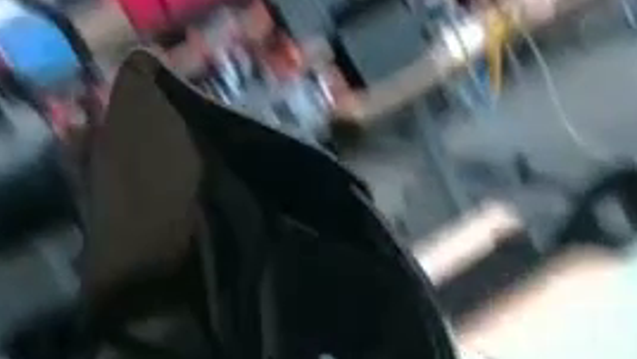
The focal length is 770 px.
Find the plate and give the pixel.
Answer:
(238,336)

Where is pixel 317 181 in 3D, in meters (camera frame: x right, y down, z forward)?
(0.000, 0.001, 0.129)

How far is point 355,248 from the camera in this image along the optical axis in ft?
0.421

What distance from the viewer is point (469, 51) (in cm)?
249.4

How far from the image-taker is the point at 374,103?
8.180ft

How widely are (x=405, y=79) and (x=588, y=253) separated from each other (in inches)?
75.12

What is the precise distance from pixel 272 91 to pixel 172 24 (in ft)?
1.193

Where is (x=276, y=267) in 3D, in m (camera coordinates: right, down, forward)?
(-0.007, 0.016, 0.138)

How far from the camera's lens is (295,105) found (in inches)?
99.76

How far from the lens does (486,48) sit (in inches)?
98.01

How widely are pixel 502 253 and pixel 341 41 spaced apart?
73.04 inches

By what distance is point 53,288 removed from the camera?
12.67 inches

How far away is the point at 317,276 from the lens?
0.134 metres

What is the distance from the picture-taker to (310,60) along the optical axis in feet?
8.582
